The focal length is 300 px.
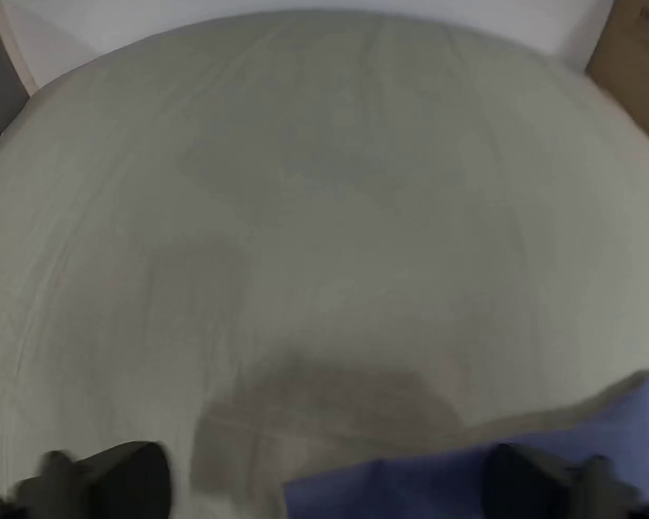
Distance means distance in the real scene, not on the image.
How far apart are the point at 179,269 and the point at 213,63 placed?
11.77 inches

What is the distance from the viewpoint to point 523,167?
196 mm

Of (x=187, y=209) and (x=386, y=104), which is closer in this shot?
(x=187, y=209)

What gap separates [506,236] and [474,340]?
0.07 meters

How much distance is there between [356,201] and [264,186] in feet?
0.17

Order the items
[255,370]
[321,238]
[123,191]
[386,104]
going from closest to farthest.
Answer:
1. [255,370]
2. [321,238]
3. [123,191]
4. [386,104]

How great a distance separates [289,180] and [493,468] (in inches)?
6.79

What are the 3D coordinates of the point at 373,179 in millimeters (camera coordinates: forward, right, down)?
(174, 29, -48)

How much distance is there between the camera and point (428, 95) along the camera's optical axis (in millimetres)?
247

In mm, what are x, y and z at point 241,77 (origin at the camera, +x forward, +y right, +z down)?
(264, -83, -188)

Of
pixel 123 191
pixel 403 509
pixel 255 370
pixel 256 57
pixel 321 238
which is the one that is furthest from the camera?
pixel 256 57

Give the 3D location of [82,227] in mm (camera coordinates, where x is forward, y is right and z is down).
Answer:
(158, -161, -28)

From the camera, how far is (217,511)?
0.08 m

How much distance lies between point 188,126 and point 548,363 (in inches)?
11.31

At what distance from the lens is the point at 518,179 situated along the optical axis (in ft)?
0.61

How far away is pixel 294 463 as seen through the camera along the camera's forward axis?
0.09 meters

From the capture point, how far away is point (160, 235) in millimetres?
151

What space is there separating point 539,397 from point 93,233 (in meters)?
0.27

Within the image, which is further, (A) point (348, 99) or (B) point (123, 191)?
(A) point (348, 99)

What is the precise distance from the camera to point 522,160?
0.660 ft

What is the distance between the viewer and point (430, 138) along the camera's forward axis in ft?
0.67

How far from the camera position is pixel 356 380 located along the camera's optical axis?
11.1cm
